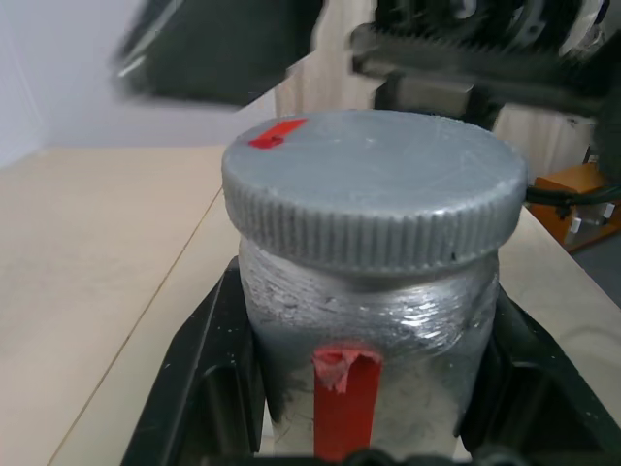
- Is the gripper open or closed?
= Open, around the jar
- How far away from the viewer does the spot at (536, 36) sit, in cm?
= 9.0
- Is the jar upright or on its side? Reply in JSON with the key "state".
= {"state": "upright"}
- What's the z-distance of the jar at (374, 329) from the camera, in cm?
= 5.5
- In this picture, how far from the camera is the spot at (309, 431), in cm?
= 6.8
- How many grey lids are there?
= There is one grey lid.
